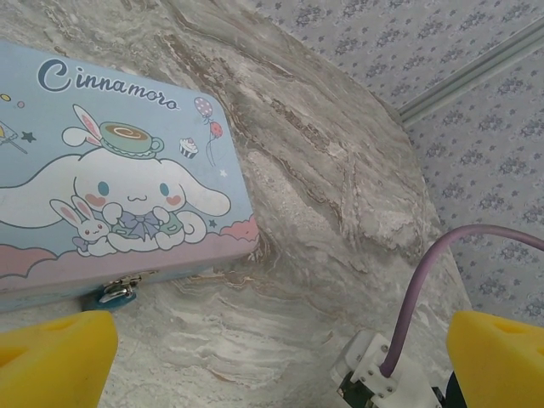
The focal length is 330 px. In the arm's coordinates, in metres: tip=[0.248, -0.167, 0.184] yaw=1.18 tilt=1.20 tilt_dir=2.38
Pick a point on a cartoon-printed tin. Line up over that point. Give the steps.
Cartoon-printed tin: at (123, 191)
Going straight down, the gripper lands at: (88, 383)
Offset right in the image ≈ -0.032 m (measured parallel to the ground, though from here the point appears right of the landing spot)
Offset up in the image ≈ 0.084 m
Image right, in the arm's axes = (cos(yaw), sin(yaw)) = (cos(1.18), sin(1.18)) = (0.381, 0.925)
Image up, in the arm's axes = (-sin(yaw), cos(yaw)) = (-0.925, 0.381)
Move = offset right × image right + offset up × image up = -0.032 × (0.381, 0.925) + 0.084 × (-0.925, 0.381) = (-0.090, 0.002) m
Goal = tip + move = (0.248, -0.167) + (-0.090, 0.002) = (0.158, -0.165) m
Distance to move = √((-0.090)² + 0.002²) = 0.090 m
Lined up already (within 0.02 m)? 0.090 ≥ 0.02, so no
